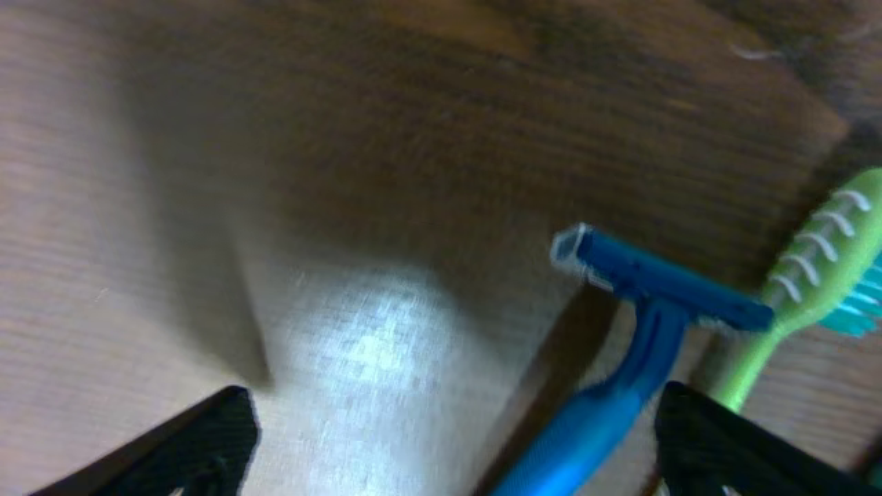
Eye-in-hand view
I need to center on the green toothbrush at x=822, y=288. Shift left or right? Right
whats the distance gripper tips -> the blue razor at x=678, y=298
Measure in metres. 0.052 meters
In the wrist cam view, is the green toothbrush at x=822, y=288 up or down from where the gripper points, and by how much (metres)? 0.031 meters up
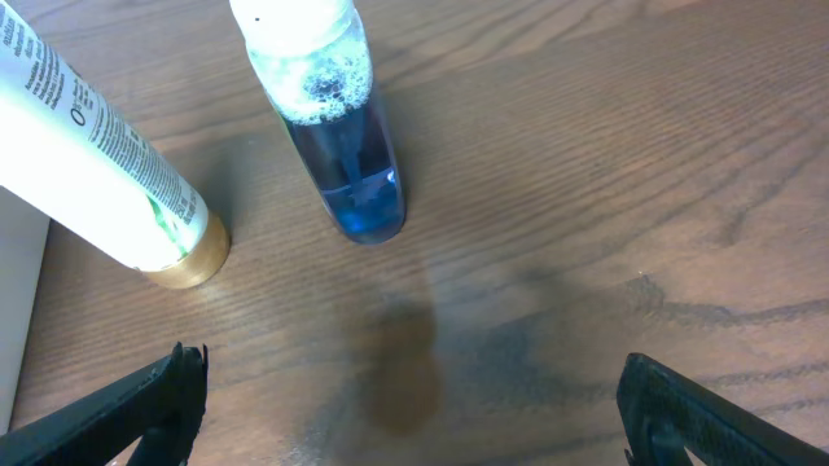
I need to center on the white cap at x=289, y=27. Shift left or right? Left
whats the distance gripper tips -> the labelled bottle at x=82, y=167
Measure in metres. 0.147 meters
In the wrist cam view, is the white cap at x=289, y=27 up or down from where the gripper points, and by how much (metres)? 0.075 meters up
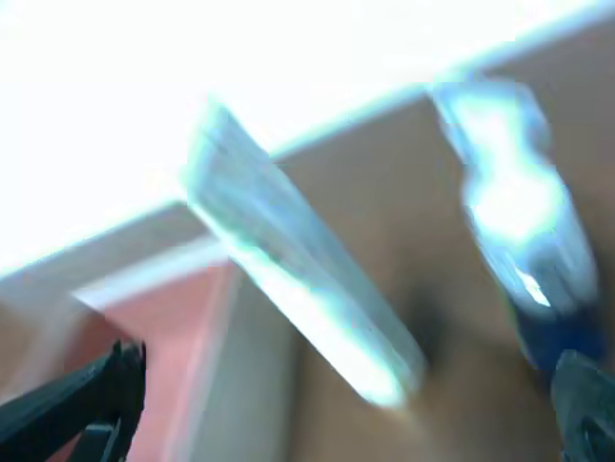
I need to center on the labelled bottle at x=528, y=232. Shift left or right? Right
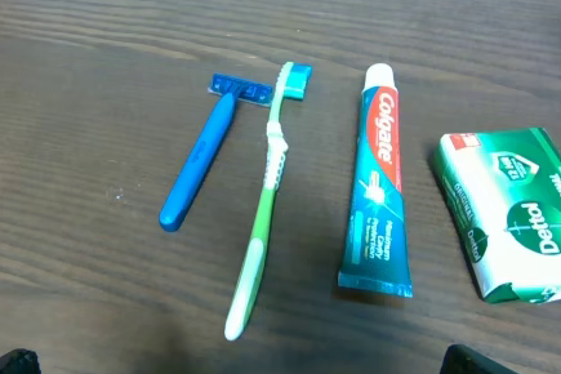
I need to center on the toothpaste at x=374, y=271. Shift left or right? Right
